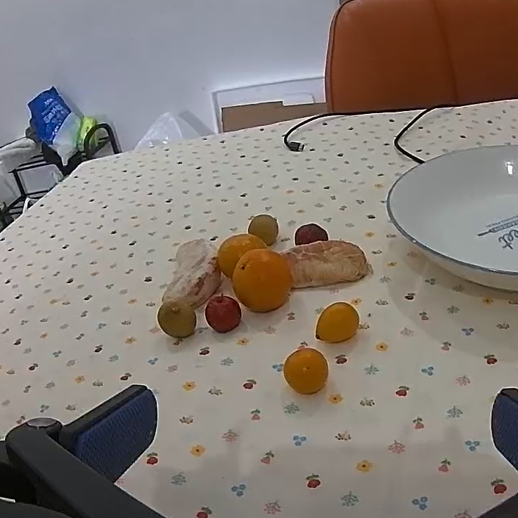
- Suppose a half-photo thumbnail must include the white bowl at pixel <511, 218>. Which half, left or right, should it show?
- Right
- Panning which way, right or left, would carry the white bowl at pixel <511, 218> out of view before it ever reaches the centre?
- Left
